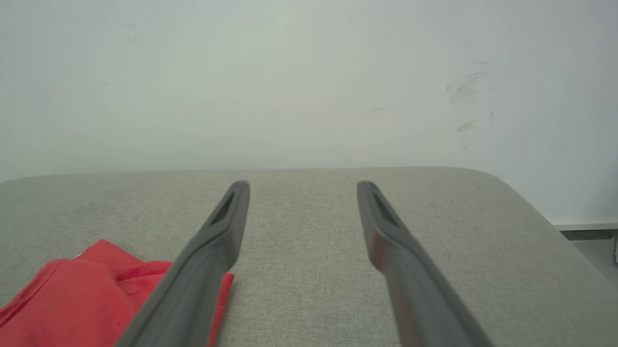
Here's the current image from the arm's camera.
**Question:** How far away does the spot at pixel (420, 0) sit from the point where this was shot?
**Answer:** 53.3 centimeters

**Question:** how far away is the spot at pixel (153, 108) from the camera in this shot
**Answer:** 65.7 centimeters

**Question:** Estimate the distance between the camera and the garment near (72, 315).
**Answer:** 22.1 centimeters

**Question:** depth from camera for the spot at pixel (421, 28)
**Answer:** 55.5 centimeters

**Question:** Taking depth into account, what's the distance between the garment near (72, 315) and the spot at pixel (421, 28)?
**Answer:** 68.9 centimeters

